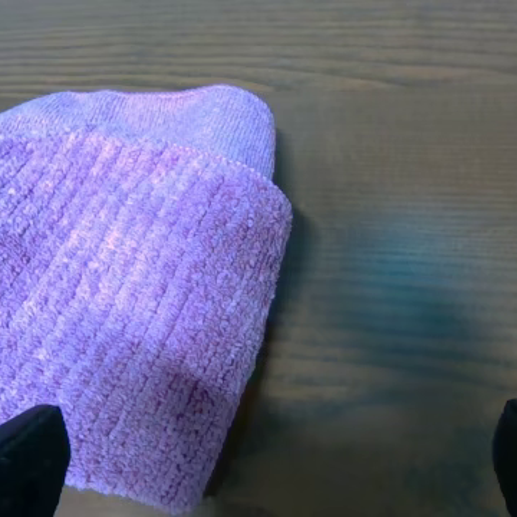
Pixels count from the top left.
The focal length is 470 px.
Along the tool's pointing axis, how far past the tip is the purple cloth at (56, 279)? In cm, please. Round it.
roughly 7 centimeters
Looking at the image, how far left or right of the fingertips is the purple cloth? In cm, please. Round it.
left by 7 centimeters
